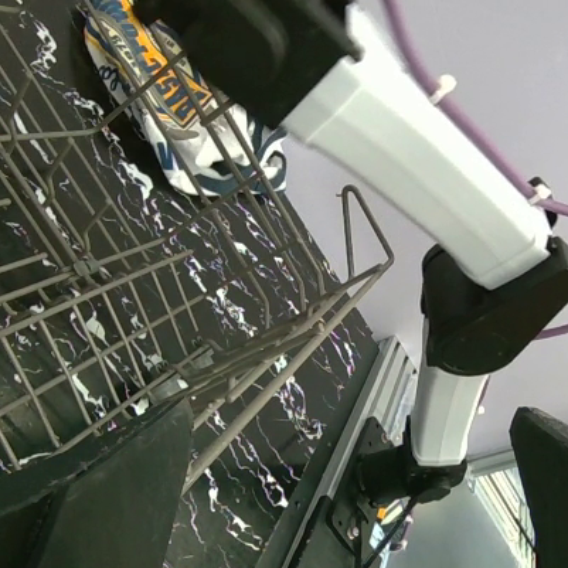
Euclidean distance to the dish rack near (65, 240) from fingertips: 41.0 centimeters.
